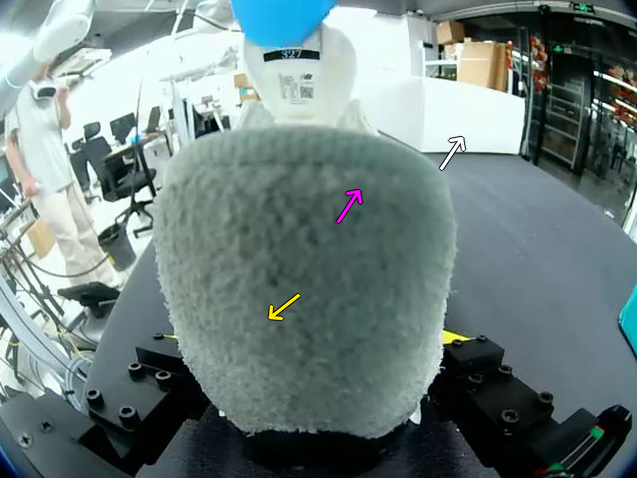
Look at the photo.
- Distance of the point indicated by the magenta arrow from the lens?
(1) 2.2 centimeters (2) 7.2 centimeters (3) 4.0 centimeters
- (3) 4.0 centimeters
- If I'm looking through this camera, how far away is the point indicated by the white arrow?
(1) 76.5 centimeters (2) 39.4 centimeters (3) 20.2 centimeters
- (2) 39.4 centimeters
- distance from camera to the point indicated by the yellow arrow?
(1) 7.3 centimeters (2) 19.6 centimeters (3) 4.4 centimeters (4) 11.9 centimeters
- (3) 4.4 centimeters
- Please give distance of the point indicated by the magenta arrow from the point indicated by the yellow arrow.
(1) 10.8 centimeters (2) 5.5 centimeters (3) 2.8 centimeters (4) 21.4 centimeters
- (3) 2.8 centimeters
